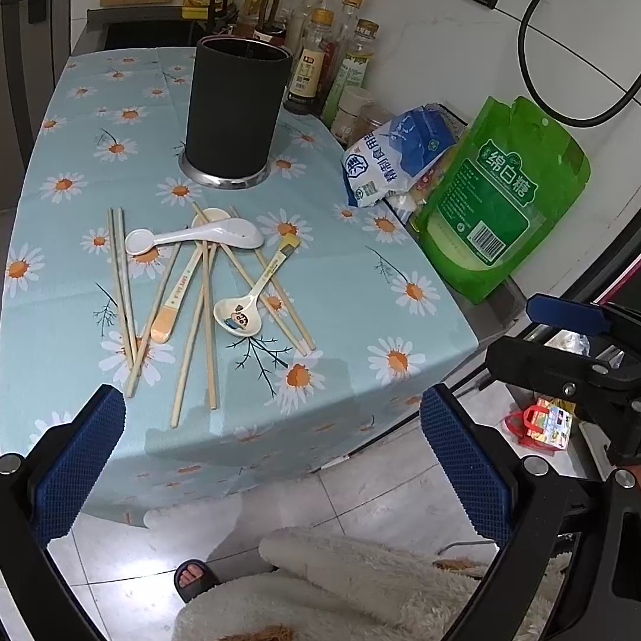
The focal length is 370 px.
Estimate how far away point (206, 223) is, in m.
0.35
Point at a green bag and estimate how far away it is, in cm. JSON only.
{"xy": [516, 172], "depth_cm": 31.5}
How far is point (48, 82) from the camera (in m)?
1.05
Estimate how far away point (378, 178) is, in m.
0.46
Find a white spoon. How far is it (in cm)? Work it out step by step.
Location: (236, 231)
Edges: (125, 240), (260, 232)
Span in pixels = sqrt((260 - 125)**2 + (240 - 232)**2) = 135 px
Physical span ~ 13.7 cm
Depth = focal length * physical span / span in pixels = 370 * 13.7 / 135 = 37.5 cm
